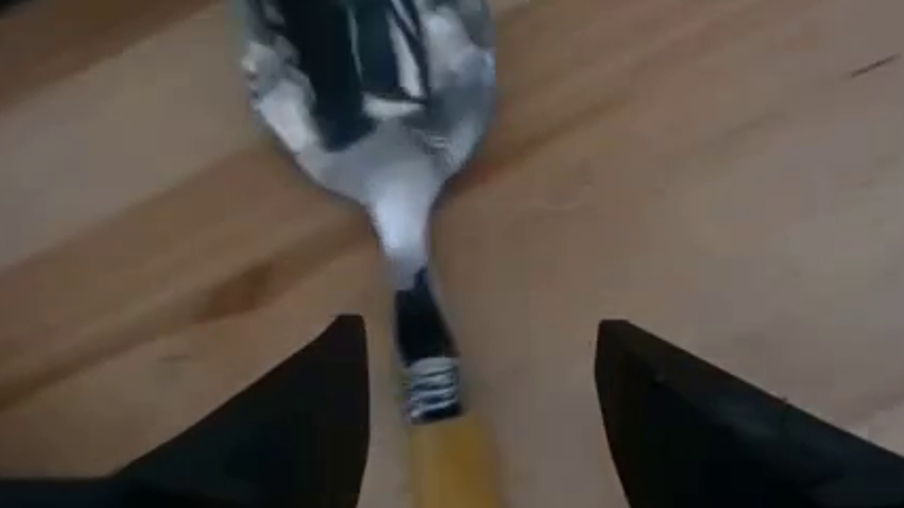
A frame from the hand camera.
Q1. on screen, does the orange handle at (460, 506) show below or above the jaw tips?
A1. The orange handle at (460, 506) appears below the jaw tips in the photo.

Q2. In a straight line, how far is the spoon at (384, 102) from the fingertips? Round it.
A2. The spoon at (384, 102) is located 4 centimetres from the end effector's fingertips.

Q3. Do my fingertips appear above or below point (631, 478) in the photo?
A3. In the photo, the fingertips are above point (631, 478).

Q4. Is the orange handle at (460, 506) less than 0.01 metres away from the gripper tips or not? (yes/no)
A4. No.

